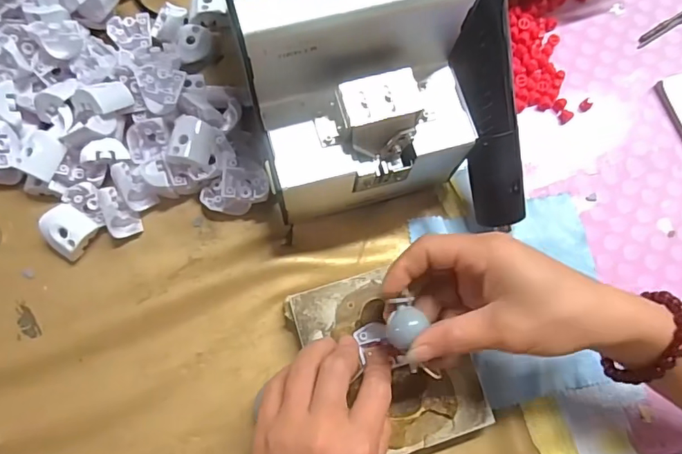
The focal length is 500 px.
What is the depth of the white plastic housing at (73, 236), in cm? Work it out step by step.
Endpoints: (42, 215), (88, 245)
True size ≈ 3.8 cm
Size in the image = √((88 - 42)² + (245 - 215)²) = 55 px
Distance = focal length × true size / size in the image = 500 × 3.8 / 55 = 34.5 cm
